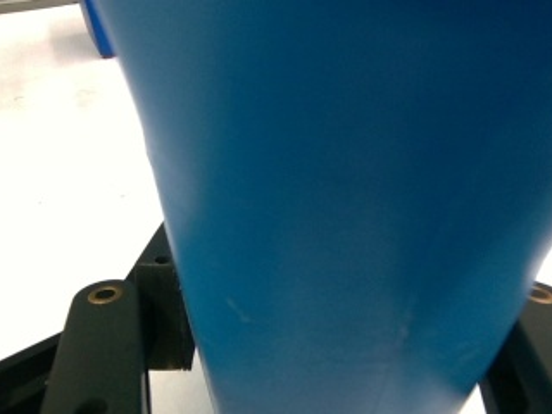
Looking at this photo, what's the depth of pixel (106,71)?
375 millimetres.
does pixel (90,85) sit further than 900 millimetres away from the lens
Answer yes or no.
No.
depth from camera for pixel (94,195)
237 millimetres.
the camera and pixel (119,307) more than 100 millimetres apart? Answer yes or no.
No.
If you measured from the camera, how much farther would pixel (114,313) be than pixel (497,190)?
26 millimetres.
Depth to pixel (449,382), please.
69 millimetres.
Could you work out the distance between pixel (449,382) and pixel (114,313)?
63 millimetres.
